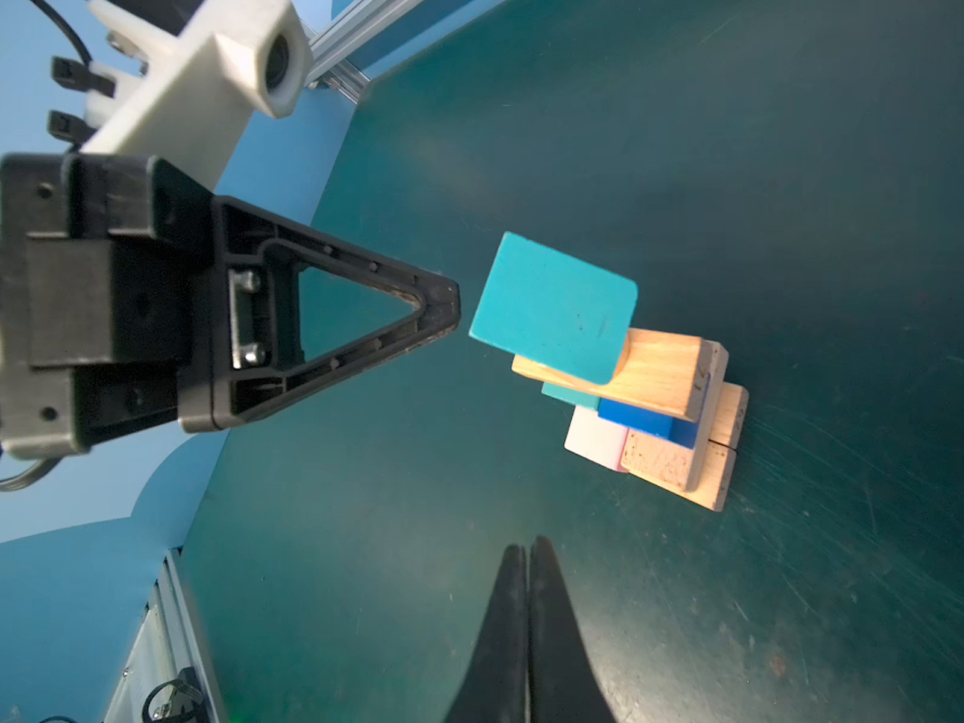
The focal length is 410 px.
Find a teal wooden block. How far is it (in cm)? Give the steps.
Location: (555, 307)
Edges: (486, 283), (626, 336)
Apparent size = sqrt((626 - 486)**2 + (336 - 283)**2) = 150 px
Actual size ~ 4.2 cm
Depth = focal length * actual size / apparent size = 410 * 4.2 / 150 = 11.5 cm
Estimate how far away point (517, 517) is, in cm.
23.7
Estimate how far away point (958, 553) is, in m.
0.131
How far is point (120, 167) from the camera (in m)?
0.097
